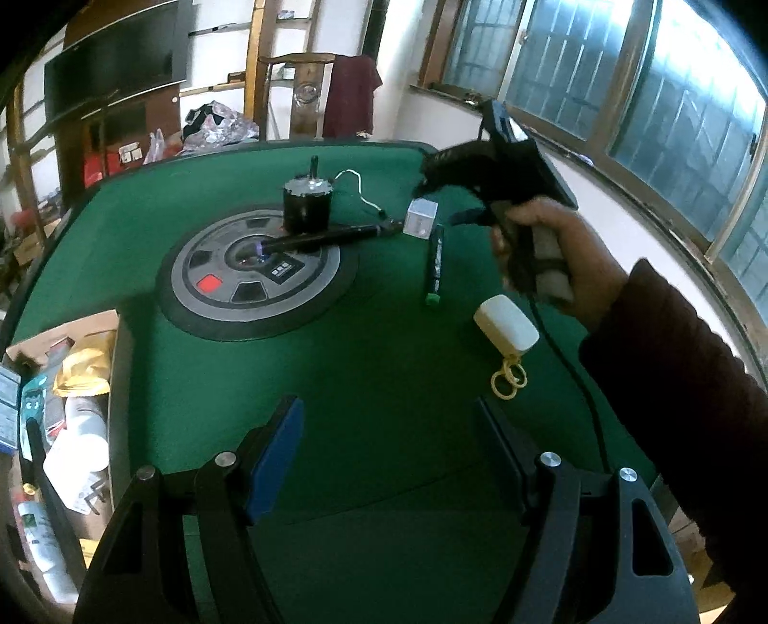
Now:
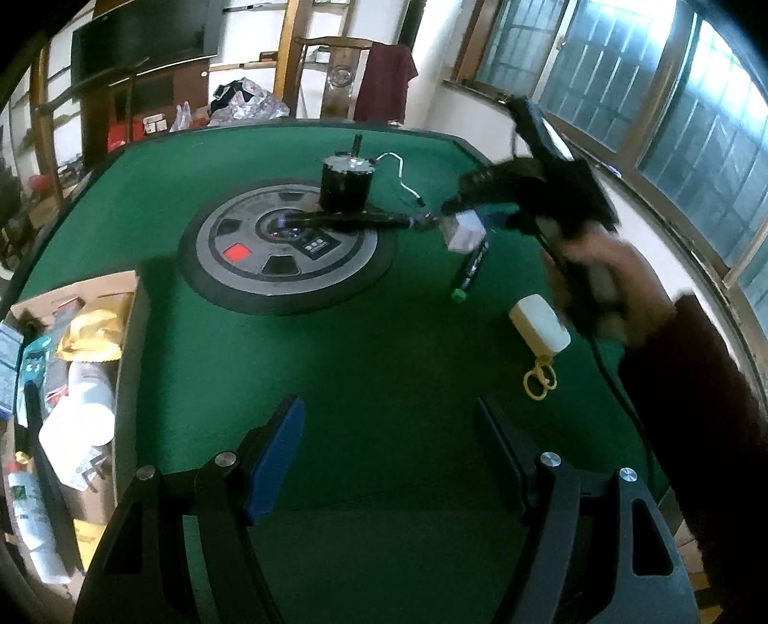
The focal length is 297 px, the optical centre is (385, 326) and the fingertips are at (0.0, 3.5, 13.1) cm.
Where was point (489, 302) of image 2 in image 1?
[453, 307]
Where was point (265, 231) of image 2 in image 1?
[234, 259]
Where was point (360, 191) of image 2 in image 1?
[321, 212]
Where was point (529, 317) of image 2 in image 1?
[494, 317]
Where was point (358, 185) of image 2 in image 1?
[319, 206]
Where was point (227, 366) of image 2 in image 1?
[207, 391]
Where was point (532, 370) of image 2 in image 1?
[500, 370]
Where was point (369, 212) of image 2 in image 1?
[333, 229]
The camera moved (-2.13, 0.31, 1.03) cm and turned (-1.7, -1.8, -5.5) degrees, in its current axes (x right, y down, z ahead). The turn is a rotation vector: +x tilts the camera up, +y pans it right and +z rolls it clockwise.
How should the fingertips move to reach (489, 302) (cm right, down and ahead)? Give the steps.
Match in image 1: (453, 307)
Lens distortion: too large to triangulate
Depth ~ 27.8 cm
Right of the camera ~ 10.2 cm
Down from the camera ~ -2.4 cm
From the fingertips = (right, down, depth) - fingertips = (10.2, -2.4, 27.8) - (0.0, 3.5, 13.1) = (10.2, -5.9, 14.7) cm
Between the fingers? no
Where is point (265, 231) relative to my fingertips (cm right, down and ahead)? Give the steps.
Match in image 1: (234, 259)
Lens distortion: too large to triangulate
Depth ~ 27.0 cm
Right of the camera ~ -12.1 cm
Down from the camera ~ -9.6 cm
From the fingertips = (right, down, depth) - fingertips = (-12.1, -9.6, 27.0) - (0.0, 3.5, 13.1) = (-12.1, -13.1, 13.9) cm
Between the fingers? no
